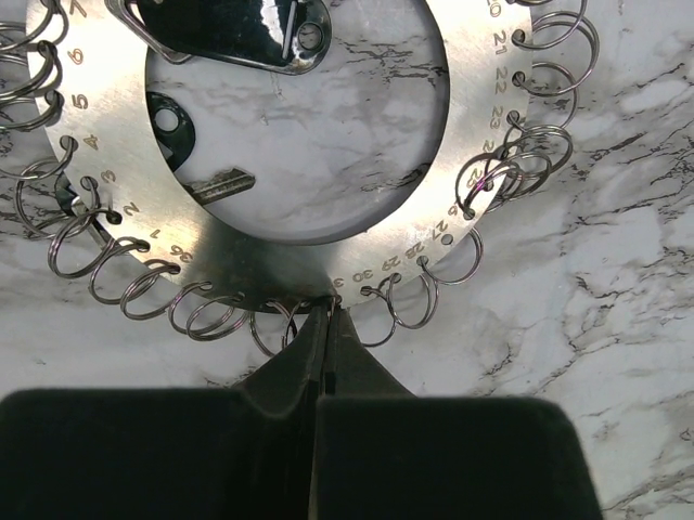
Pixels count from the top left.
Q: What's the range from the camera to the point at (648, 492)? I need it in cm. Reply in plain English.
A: Seen from the camera, the point at (648, 492) lies at a depth of 27.2 centimeters.
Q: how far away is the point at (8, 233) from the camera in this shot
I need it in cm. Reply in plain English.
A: Along the camera's viewing axis, the point at (8, 233) is 12.9 centimeters out.
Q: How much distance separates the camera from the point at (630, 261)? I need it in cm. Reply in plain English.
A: From where the picture was taken, the point at (630, 261) is about 17.9 centimeters away.
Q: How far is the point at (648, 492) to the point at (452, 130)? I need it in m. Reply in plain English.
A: The distance of the point at (648, 492) from the point at (452, 130) is about 0.285 meters.
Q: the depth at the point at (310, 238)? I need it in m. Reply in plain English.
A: Looking through the camera, the point at (310, 238) is about 0.147 meters away.
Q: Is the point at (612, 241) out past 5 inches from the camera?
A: yes
